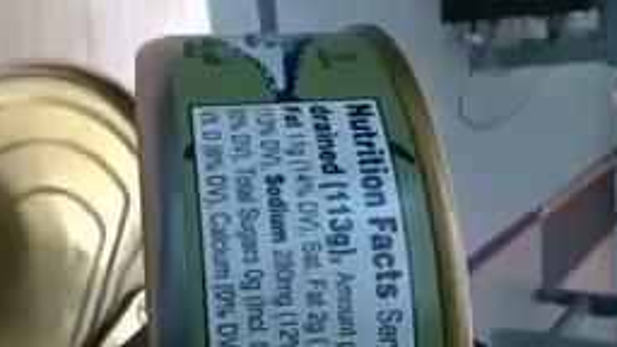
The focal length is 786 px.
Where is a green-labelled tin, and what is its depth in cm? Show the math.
Pixel: (280, 309)
Edges: (149, 323), (467, 300)
Size in pixels = sqrt((467 - 149)^2 + (323 - 300)^2) = 319 px
Physical size: about 3.4 cm
Depth = focal length * physical size / size in pixels = 786 * 3.4 / 319 = 8.4 cm
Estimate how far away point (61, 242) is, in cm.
15.1
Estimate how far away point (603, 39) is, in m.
2.91
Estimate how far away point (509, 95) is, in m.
3.38
